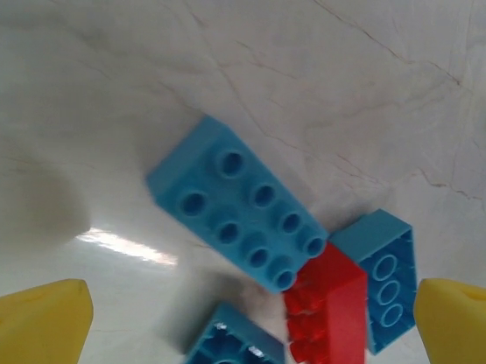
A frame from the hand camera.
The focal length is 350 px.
**Question:** If a cloth is pulled across the picture starting from the left edge, which gets covered first: the studs-up blue brick at column 242, row 206 or the red brick at column 334, row 315?
**Answer:** the studs-up blue brick

**Question:** If a divider is placed between the studs-up blue brick at column 242, row 206 and the red brick at column 334, row 315, on which side of it in the image does the studs-up blue brick at column 242, row 206 end up, right or left?
**Answer:** left

